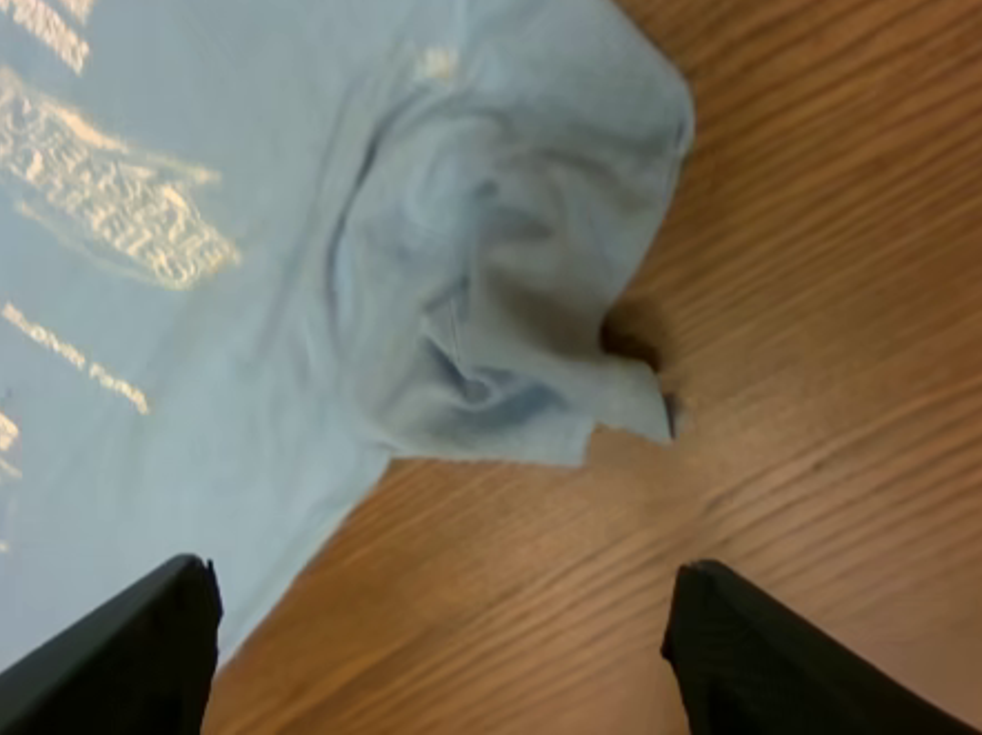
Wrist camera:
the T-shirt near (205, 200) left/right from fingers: Left 9.6 cm.
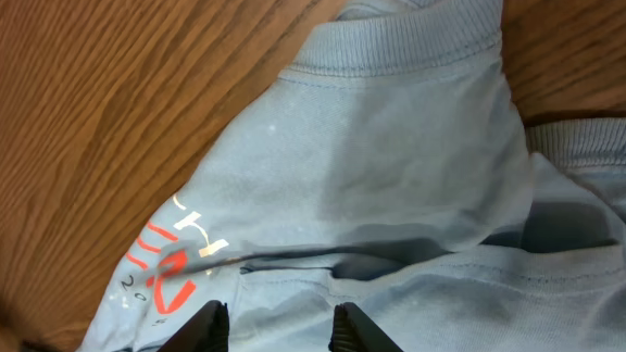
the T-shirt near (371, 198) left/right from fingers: Right 4.0 cm.
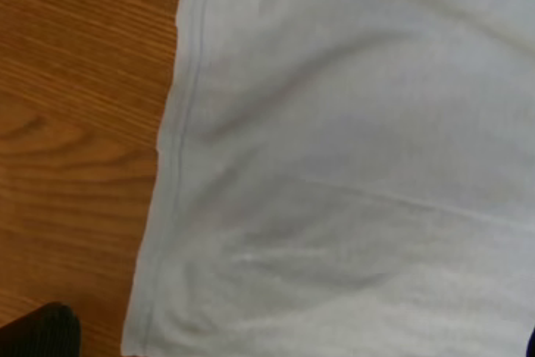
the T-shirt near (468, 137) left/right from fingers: Right 9.0 cm.
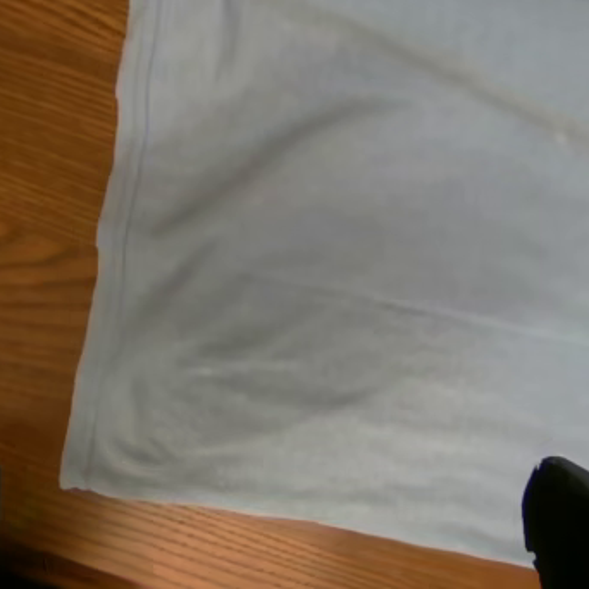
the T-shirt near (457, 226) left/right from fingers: Right 9.1 cm.
